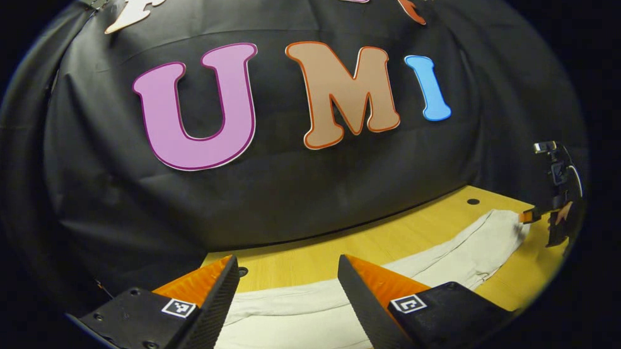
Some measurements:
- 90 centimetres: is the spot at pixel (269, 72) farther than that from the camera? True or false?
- false
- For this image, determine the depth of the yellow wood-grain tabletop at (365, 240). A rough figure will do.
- about 54 centimetres
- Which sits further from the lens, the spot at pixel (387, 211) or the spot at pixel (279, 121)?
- the spot at pixel (387, 211)
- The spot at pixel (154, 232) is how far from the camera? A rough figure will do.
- about 40 centimetres
